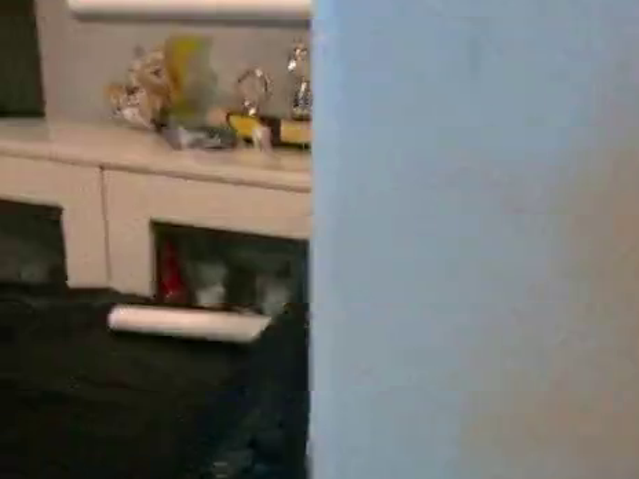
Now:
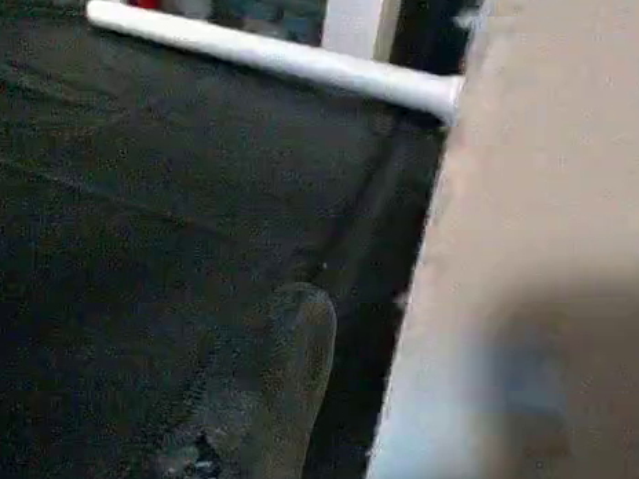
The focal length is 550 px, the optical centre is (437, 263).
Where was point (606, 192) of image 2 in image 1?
out of view
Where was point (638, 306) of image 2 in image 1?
out of view
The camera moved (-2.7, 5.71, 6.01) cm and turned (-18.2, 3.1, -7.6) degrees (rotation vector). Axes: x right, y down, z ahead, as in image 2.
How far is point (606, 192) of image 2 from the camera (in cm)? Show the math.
In image 1: out of view, so can't triangulate
Depth by eye: about 5.1 cm
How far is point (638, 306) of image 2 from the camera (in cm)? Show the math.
In image 1: out of view, so can't triangulate
Depth by eye: about 5.5 cm
